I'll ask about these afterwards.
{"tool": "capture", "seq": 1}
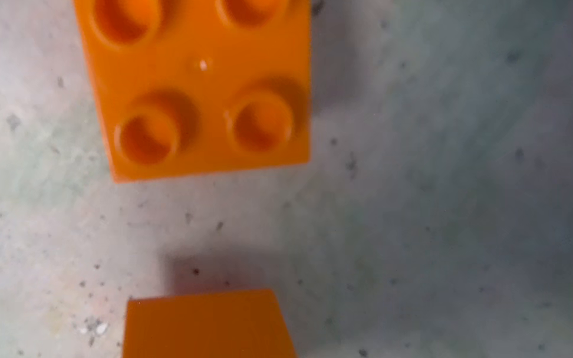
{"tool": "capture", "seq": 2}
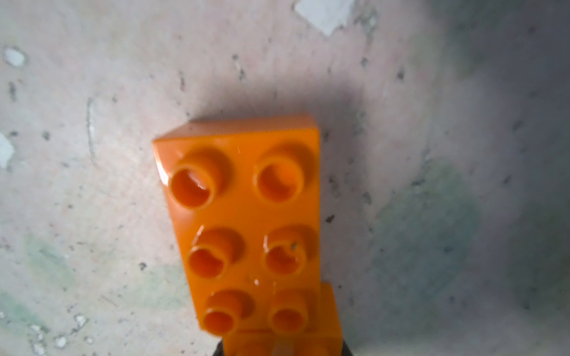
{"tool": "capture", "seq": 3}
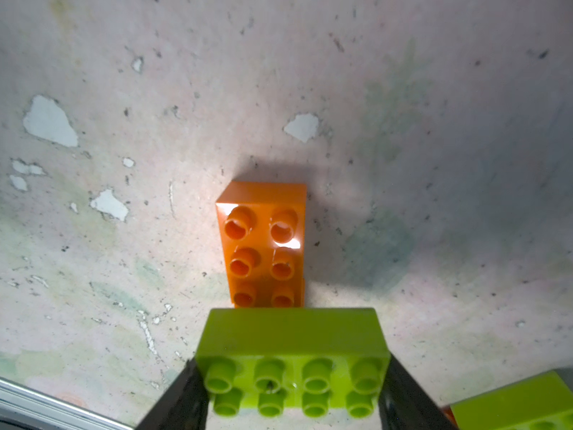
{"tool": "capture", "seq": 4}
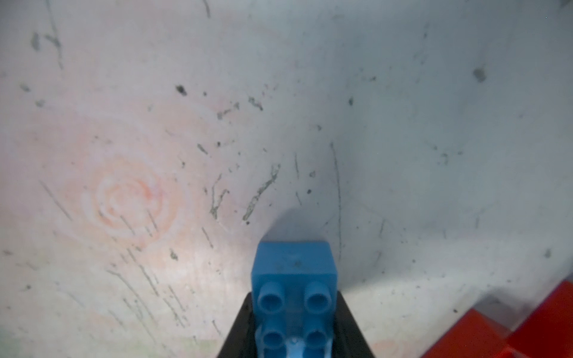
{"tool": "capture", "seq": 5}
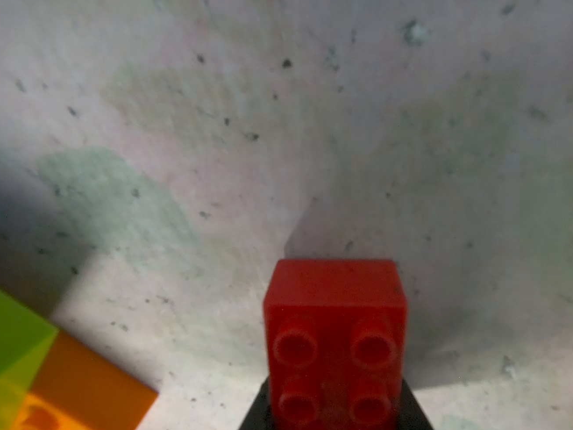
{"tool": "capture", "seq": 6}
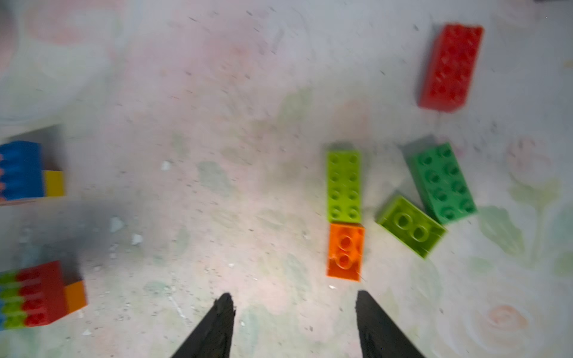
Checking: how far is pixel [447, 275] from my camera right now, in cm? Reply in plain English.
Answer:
I'd estimate 19.3 cm.
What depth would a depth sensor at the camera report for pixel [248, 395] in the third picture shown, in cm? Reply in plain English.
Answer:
About 7.9 cm.
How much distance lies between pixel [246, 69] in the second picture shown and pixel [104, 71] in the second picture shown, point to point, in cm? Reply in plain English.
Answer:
Straight line: 3.5 cm.
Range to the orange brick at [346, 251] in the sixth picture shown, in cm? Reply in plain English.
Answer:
About 19.1 cm.
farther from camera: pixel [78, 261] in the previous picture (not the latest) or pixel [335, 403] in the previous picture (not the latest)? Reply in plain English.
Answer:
It's pixel [78, 261] in the previous picture (not the latest).
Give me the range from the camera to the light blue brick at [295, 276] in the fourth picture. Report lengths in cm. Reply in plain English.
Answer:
Maybe 7.3 cm.
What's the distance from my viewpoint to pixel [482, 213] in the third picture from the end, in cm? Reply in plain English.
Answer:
Looks like 8.8 cm.
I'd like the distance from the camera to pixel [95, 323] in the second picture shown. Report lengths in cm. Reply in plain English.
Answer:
About 9.1 cm.
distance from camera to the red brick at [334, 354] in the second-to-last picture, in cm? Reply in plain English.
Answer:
It's about 6.7 cm away.
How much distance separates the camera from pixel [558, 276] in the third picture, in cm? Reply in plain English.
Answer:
Roughly 11.0 cm.
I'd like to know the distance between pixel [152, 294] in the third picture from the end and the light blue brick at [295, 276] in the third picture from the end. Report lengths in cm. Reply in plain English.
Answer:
Straight line: 7.7 cm.
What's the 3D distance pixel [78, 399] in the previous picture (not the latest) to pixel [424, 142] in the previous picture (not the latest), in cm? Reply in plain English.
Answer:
Somewhere around 12.5 cm.
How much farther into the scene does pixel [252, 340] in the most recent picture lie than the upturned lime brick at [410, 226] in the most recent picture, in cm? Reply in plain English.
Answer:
I'd say 4.7 cm.
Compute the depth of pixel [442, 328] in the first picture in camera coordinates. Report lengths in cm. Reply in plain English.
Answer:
10.9 cm.
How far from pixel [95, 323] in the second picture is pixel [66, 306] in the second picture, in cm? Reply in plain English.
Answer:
It comes to 1.2 cm.
